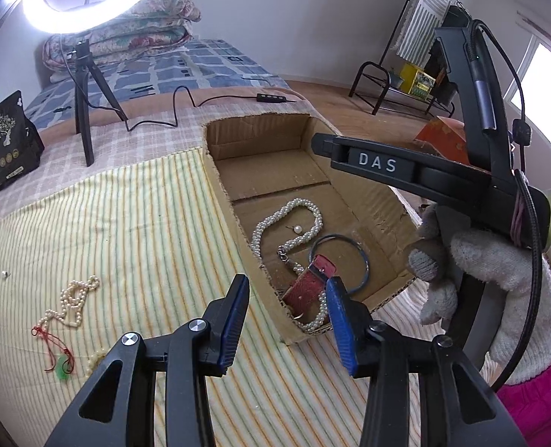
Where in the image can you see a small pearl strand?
[76, 297]

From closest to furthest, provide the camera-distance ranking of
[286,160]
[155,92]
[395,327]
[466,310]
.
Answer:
[466,310]
[395,327]
[286,160]
[155,92]

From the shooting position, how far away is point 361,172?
109 millimetres

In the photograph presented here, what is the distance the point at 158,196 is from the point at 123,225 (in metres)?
0.056

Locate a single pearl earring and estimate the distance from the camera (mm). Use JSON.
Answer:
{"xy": [296, 229], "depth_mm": 253}

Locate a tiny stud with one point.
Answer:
[5,274]

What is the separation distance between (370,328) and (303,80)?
2002 millimetres

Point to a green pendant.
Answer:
(60,361)

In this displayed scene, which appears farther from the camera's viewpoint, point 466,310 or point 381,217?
point 381,217

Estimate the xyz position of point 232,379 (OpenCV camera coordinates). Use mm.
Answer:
(-36, 127, 155)

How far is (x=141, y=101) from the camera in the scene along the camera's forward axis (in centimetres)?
38.9

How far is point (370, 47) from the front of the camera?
4.917 ft

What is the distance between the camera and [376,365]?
59 millimetres

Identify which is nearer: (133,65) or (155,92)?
(155,92)

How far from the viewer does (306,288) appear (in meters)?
0.162

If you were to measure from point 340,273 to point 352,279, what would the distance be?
1.5cm

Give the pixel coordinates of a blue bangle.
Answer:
[362,252]

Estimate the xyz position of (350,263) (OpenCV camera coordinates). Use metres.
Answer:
(0.081, 0.044, 0.239)

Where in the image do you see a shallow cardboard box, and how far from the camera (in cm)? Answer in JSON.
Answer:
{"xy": [225, 196], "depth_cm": 19.1}

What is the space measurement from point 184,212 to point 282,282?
0.429ft

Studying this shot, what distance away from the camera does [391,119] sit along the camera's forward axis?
1.569m

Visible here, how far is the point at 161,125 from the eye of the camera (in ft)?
1.123

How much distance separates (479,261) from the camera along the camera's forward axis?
0.234 feet
